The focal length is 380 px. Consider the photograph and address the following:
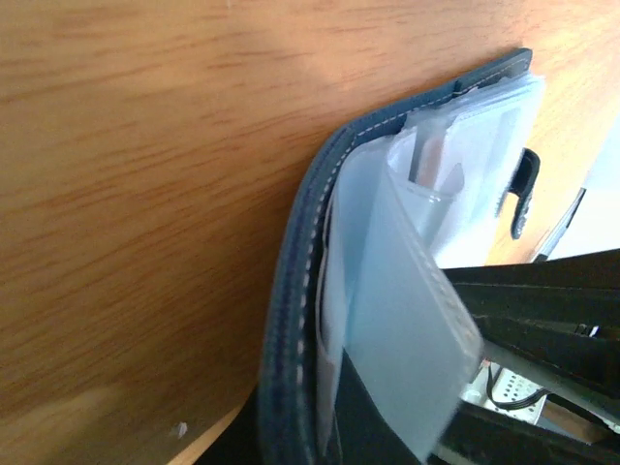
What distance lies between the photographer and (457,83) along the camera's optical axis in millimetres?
102

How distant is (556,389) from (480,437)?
2.21 inches

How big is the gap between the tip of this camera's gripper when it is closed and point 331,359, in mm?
30

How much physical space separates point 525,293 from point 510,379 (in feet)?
1.214

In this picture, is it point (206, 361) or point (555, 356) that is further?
point (555, 356)

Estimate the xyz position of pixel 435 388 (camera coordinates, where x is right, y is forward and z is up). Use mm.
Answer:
(25, 73, -31)

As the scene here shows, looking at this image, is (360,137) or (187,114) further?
(360,137)

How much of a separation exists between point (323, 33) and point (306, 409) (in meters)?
0.061

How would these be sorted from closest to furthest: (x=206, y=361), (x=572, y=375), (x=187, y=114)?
(x=187, y=114), (x=206, y=361), (x=572, y=375)

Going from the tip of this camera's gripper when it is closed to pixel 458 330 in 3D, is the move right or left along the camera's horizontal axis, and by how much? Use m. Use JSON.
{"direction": "right", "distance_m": 0.026}

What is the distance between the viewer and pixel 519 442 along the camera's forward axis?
6.5cm

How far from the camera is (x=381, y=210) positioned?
3.02 inches

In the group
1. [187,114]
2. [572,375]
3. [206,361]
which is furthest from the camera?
[572,375]

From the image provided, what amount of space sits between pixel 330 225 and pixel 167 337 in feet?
0.115

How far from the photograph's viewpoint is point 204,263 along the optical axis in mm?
63

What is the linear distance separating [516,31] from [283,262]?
11.6cm

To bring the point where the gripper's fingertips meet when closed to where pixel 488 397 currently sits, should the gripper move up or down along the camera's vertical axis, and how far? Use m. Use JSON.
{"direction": "down", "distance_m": 0.141}

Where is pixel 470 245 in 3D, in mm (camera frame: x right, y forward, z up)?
(68, 157, -7)

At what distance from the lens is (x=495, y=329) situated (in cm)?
11.0

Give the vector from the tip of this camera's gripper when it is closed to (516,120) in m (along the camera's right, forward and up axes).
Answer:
(0.069, 0.029, 0.070)

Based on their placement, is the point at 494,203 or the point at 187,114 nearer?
the point at 187,114

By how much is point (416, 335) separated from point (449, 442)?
0.021m

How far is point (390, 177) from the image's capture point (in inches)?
2.92

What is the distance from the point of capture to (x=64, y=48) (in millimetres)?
37

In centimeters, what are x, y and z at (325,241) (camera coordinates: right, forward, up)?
(0.4, 7.2, -0.2)

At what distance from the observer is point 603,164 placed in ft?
1.879

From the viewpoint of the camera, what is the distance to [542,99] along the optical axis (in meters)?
0.183
